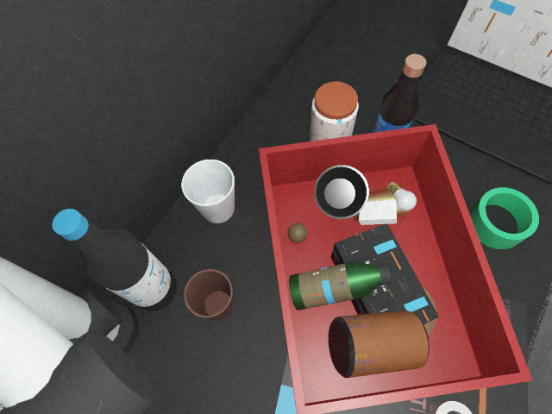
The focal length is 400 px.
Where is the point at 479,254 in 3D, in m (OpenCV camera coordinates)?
(0.292, 0.068, 0.578)

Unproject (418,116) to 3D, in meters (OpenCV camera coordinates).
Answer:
(0.290, -0.185, 0.815)

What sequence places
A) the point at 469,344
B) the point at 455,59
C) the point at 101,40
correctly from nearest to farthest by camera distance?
the point at 101,40 < the point at 469,344 < the point at 455,59

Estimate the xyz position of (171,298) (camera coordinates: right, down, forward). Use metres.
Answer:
(-0.177, 0.156, 0.679)

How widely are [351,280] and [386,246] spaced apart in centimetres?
10.6

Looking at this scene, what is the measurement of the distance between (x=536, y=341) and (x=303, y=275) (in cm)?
123.3

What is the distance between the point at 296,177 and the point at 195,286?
10.74 inches

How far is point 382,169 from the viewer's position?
0.77m

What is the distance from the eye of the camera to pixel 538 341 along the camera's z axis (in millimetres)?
1378

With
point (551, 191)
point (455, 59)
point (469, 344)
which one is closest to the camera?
point (469, 344)

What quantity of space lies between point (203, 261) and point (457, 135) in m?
0.55

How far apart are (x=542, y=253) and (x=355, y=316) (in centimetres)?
40.9

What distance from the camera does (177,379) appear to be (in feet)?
2.08

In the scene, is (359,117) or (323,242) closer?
(323,242)

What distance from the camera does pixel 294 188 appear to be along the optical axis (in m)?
0.77

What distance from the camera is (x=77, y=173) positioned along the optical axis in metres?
0.55

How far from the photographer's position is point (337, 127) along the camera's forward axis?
2.322 ft

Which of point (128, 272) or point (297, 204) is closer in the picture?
point (128, 272)

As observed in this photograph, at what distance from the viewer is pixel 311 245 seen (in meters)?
0.71

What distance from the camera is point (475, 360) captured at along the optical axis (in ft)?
2.06

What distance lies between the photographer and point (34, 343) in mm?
286

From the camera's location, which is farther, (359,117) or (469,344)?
(359,117)

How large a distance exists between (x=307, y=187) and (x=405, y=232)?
7.75 inches
